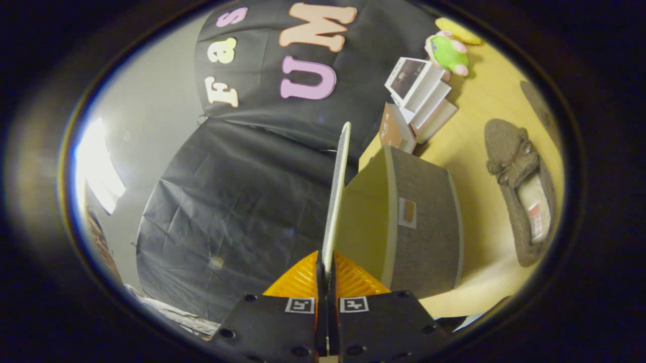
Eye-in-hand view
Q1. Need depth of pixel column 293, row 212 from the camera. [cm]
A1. 87.9

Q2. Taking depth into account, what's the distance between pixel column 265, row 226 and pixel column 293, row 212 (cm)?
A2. 17.7

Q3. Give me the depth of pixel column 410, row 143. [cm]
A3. 36.2

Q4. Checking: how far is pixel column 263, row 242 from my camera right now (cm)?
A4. 76.4

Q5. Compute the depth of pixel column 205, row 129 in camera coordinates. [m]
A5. 1.044

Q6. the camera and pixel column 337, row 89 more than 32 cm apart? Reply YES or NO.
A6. YES

